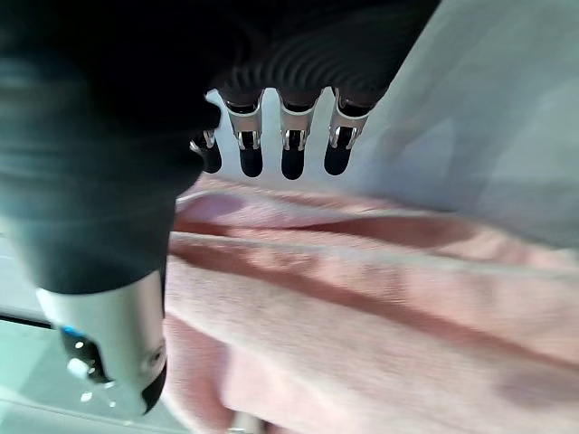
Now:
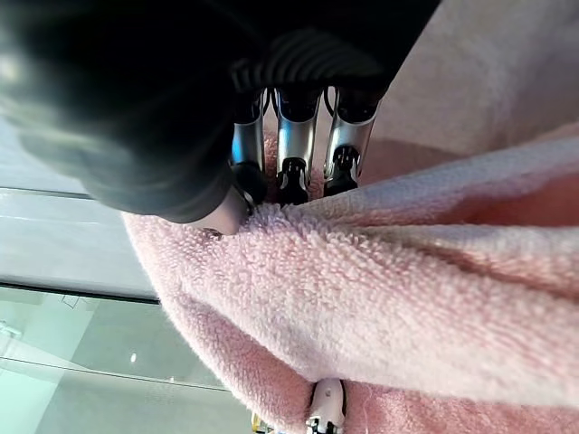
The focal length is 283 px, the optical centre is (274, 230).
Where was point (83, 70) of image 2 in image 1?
on the gripper
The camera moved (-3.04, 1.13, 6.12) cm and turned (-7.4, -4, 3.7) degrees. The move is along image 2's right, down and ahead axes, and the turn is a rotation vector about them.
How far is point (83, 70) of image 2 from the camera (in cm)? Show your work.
Same point in image 1: it moves with the camera, so can't triangulate
Estimated depth ≈ 4.0 cm
